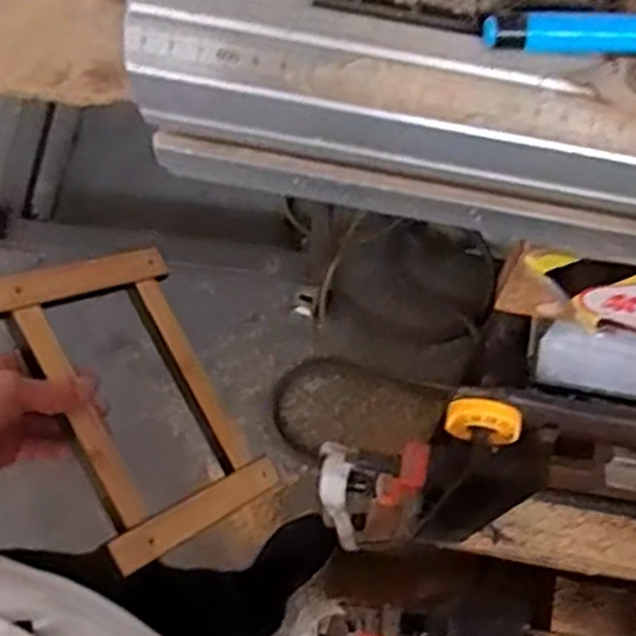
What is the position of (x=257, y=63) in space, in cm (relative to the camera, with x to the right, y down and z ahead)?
(-2.1, -9.0, 29.7)

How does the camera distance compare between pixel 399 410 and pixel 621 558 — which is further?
pixel 399 410

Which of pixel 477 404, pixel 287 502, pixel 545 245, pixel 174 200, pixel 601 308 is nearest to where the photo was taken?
pixel 545 245

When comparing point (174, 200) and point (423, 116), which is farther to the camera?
point (174, 200)

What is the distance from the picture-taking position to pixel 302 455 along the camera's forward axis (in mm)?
1570

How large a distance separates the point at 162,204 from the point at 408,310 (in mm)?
570

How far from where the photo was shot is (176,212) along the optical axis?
1753mm

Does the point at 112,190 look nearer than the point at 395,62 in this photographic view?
No

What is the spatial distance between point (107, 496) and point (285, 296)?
1.050 meters

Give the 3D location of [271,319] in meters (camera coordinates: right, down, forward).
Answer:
(-0.091, 0.005, 1.638)

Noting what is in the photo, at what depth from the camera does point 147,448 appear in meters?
1.584

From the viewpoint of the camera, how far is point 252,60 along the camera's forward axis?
11.69 inches

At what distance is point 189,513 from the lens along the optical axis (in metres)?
0.633

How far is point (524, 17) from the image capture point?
27.8 cm

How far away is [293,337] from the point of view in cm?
163.0

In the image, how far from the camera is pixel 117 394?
1634 mm

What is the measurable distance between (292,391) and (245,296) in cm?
21.1

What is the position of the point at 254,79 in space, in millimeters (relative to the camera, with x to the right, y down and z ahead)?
(-22, -85, 300)

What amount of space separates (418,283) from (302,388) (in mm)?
337

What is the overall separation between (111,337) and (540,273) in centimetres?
140.5

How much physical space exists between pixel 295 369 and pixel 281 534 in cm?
35.0

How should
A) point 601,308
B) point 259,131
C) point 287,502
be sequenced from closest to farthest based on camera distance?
point 259,131 < point 601,308 < point 287,502

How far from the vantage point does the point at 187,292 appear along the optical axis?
1.618 m
